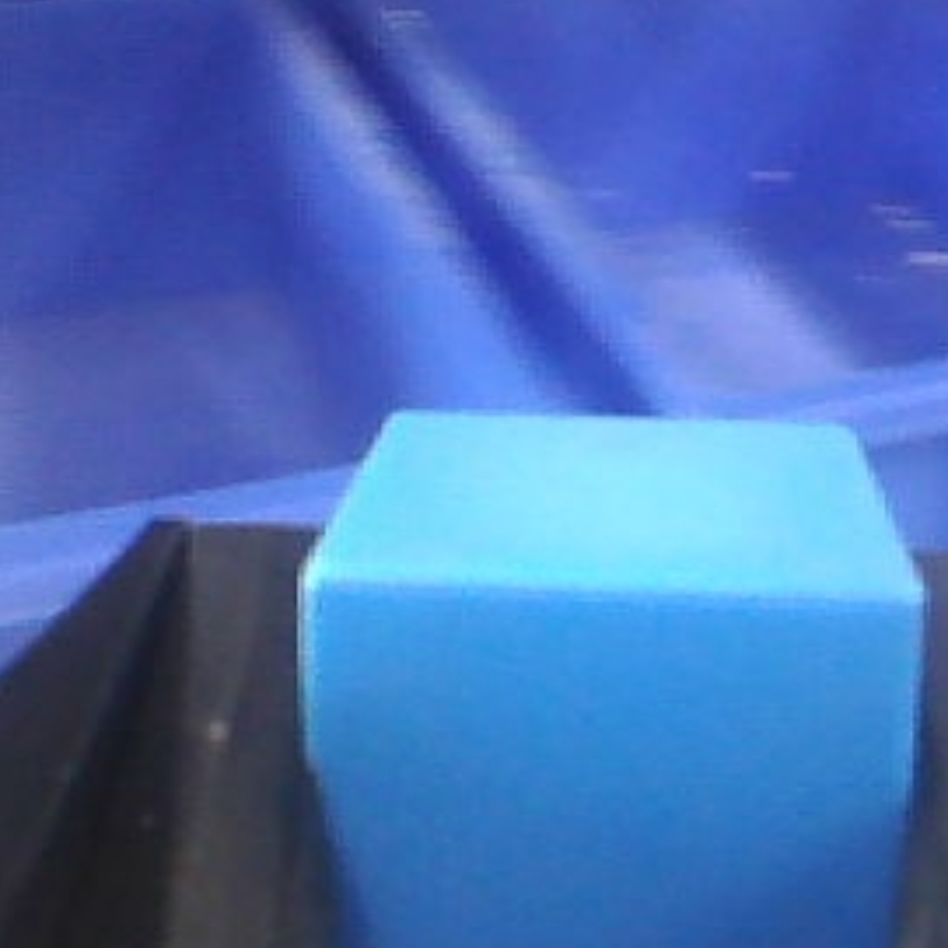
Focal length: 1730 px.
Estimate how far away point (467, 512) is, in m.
0.103
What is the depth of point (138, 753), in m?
0.093
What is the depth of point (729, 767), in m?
0.099
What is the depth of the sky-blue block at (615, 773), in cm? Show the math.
Real span ≈ 3.4 cm
Opposite edges: (315, 766), (906, 780)
Apparent span = sqrt((906 - 315)^2 + (780 - 766)^2) = 591 px
Distance = focal length * real span / apparent span = 1730 * 3.4 / 591 = 10.0 cm
